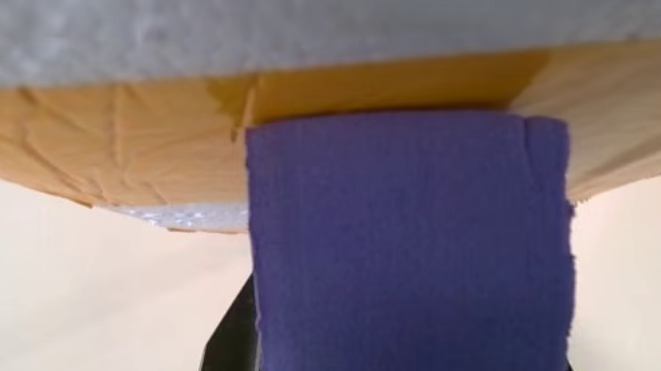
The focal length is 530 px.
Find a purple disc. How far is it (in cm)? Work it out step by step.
Location: (406, 308)
Edge pixels: (256, 314), (573, 307)
Apparent span = √((573 - 256)² + (314 - 307)²) = 317 px
Real span ≈ 3.4 cm
Depth = focal length × real span / apparent span = 530 × 3.4 / 317 = 5.7 cm
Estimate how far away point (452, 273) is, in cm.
5.3
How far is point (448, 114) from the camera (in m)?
0.053
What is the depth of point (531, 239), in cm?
5.4
